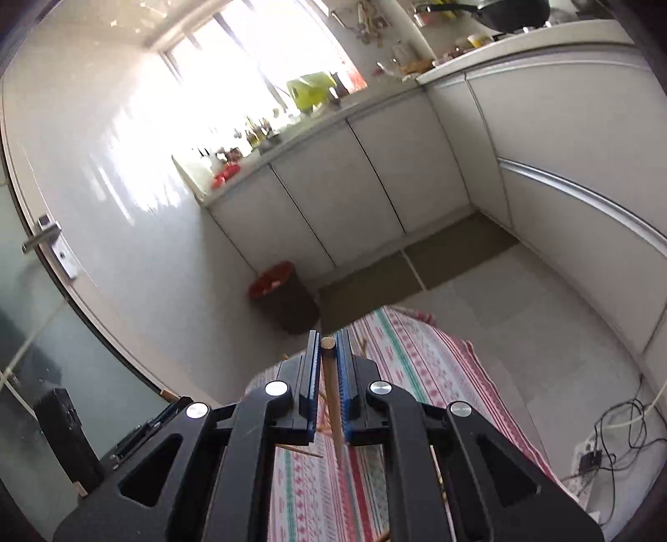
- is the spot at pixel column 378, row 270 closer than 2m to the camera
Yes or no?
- yes
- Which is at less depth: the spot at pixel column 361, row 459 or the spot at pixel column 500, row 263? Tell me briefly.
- The spot at pixel column 361, row 459 is nearer the lens.
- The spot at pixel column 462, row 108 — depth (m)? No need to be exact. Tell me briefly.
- About 0.71m.
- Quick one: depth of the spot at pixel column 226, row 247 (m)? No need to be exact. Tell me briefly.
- 1.23m.
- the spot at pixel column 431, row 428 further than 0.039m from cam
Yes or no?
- yes
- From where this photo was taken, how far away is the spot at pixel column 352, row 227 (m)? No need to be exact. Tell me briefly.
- It's 1.27m away.
